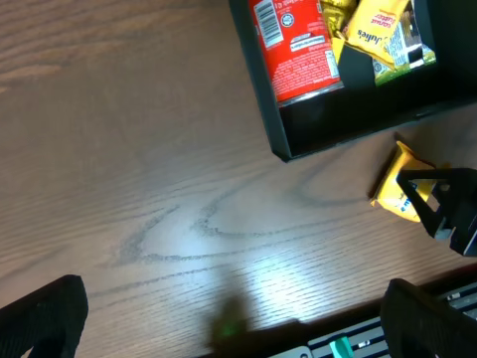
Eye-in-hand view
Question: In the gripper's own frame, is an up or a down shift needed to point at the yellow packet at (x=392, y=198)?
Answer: down

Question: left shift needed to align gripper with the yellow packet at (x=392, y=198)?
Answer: nope

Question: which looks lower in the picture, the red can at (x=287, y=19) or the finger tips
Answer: the finger tips

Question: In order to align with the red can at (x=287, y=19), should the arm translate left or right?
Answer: right

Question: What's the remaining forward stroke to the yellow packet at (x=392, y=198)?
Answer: about 23.2 cm

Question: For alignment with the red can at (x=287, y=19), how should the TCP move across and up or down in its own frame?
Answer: right: 4.6 cm, up: 7.4 cm

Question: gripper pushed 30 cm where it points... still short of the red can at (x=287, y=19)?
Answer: nope

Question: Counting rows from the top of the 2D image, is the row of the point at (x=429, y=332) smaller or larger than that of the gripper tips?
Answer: larger

